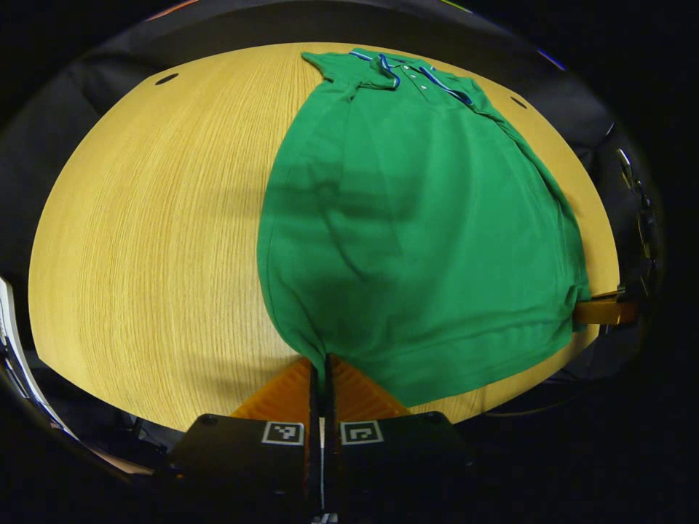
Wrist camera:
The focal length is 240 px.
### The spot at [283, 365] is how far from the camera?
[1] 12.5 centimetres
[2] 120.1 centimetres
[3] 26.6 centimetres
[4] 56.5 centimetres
[1]

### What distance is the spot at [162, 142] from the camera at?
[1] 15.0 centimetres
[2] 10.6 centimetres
[1]

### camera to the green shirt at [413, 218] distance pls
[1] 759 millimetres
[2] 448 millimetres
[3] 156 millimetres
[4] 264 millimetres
[3]

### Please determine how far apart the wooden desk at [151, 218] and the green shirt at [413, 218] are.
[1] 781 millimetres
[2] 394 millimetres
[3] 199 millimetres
[3]

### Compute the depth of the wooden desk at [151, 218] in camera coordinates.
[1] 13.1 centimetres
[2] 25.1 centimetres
[1]

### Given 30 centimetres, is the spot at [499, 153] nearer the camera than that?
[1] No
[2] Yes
[2]

